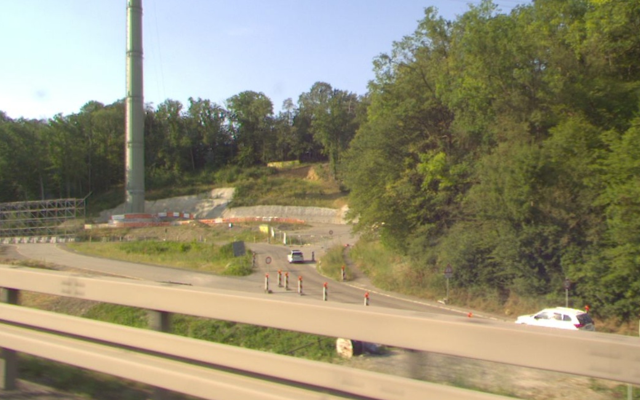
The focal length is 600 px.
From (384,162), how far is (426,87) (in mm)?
8851

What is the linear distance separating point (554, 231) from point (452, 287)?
1200 cm

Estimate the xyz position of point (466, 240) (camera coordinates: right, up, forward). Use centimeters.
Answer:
(1089, -292, 4385)

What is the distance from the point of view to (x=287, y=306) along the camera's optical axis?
4380cm

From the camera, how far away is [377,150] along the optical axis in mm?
59283

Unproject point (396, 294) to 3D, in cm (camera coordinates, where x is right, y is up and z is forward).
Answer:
(639, -754, 5000)

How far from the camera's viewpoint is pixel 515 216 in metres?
37.8

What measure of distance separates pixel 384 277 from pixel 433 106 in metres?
16.2

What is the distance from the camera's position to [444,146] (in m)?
53.2

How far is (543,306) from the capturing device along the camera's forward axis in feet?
125

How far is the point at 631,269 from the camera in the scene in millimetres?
31922

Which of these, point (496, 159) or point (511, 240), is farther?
point (496, 159)

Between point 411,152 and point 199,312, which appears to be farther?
point 411,152

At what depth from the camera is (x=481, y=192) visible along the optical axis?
149 feet

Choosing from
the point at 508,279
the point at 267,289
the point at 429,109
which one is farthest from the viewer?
the point at 429,109

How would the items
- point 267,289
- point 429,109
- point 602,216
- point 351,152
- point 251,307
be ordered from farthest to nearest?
point 351,152 > point 429,109 > point 267,289 > point 251,307 > point 602,216

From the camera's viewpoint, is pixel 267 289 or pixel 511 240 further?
pixel 267 289

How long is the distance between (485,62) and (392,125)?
1369 centimetres

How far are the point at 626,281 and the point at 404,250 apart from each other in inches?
1243

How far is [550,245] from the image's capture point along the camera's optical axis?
1498 inches

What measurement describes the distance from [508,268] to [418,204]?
1420cm

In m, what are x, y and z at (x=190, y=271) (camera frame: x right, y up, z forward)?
(-13.68, -7.41, 68.66)

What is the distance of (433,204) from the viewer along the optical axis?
2141 inches
